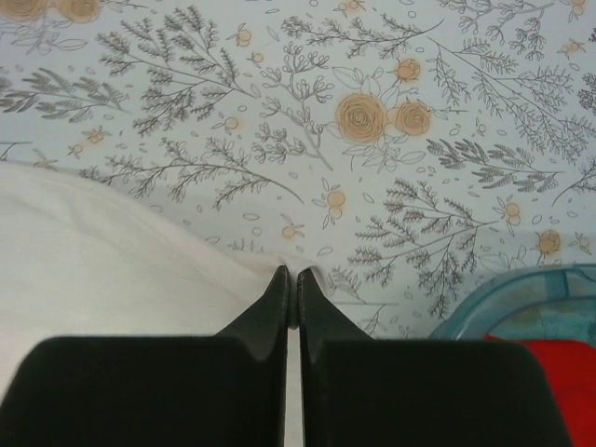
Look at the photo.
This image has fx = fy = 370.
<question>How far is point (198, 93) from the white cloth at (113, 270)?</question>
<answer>137mm</answer>
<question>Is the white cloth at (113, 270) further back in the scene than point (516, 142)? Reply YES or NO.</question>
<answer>NO</answer>
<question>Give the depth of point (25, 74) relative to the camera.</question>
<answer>255mm</answer>
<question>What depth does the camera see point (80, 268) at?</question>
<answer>228mm</answer>
